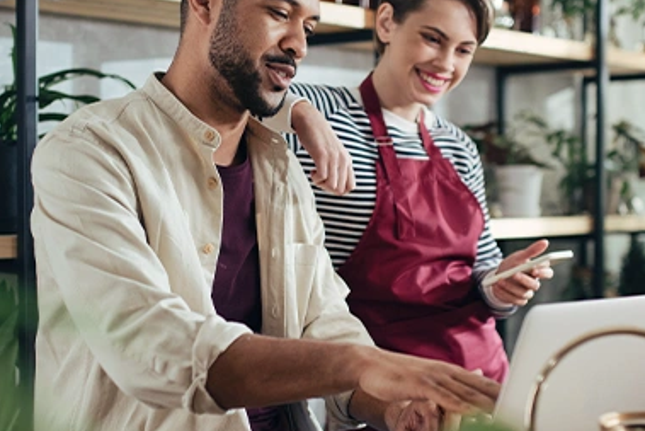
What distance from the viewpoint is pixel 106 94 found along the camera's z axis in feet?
8.79

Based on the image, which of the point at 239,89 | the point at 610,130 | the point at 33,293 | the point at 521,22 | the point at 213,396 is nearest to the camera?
the point at 213,396

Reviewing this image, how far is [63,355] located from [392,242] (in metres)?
0.88

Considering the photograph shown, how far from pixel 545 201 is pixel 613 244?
1.75 feet

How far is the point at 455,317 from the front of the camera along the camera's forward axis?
2219 mm

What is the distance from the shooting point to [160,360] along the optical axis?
123 cm

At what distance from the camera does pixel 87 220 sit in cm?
135

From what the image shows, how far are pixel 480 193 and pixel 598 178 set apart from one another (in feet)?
3.93

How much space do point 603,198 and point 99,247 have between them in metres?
2.53

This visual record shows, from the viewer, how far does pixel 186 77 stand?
171cm

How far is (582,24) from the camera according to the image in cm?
372

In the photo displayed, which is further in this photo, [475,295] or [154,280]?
[475,295]

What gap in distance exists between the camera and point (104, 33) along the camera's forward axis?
2.67 meters

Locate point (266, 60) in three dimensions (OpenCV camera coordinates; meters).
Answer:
(-0.09, -0.25, 1.70)

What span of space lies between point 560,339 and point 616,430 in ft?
0.50

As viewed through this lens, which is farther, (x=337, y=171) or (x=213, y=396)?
(x=337, y=171)

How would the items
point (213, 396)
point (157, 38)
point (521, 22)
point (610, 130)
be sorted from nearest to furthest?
point (213, 396) < point (157, 38) < point (521, 22) < point (610, 130)

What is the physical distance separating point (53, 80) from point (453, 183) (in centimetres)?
89

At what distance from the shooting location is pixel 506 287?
2.12 metres

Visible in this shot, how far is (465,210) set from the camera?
2.34 meters

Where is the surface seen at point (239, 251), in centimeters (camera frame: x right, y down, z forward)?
(-13, 6, 167)

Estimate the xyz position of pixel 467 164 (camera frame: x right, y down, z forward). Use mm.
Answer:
(341, -120, 2436)

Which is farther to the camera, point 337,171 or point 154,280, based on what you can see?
point 337,171
